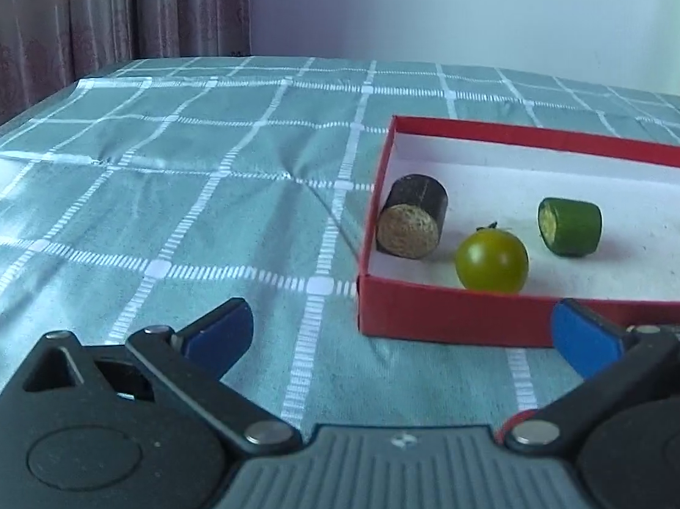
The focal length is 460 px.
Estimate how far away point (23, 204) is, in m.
0.24
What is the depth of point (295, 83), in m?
0.49
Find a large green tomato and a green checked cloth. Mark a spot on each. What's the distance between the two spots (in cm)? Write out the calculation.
Large green tomato: at (492, 258), depth ≈ 20.0 cm
Green checked cloth: at (163, 189), depth ≈ 28.0 cm
Gap across the image ≈ 20.5 cm
Depth gap = 28.0 − 20.0 = 8.0 cm
Total distance = √(gap across the image² + depth gap²) = √(20.5² + 8.0²) = 22.0 cm
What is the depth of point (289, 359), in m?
0.17
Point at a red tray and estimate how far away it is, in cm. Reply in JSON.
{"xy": [652, 269], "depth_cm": 24.2}
